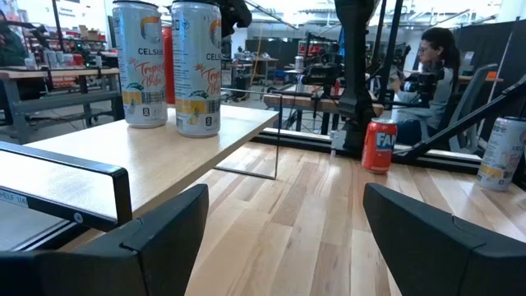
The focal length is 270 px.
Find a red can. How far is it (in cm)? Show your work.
Position in the image: (382, 130)
Edges: (373, 172), (384, 118)
Size in pixels = sqrt((384 - 373)^2 + (172 - 118)^2) = 55 px
Real size ≈ 13.0 cm
Distance from the camera = focal length * real size / size in pixels = 270 * 13.0 / 55 = 63.8 cm
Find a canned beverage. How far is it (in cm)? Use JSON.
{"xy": [505, 149], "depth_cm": 52.9}
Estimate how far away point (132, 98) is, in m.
0.349
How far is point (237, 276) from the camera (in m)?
0.317
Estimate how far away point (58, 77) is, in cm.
278.7
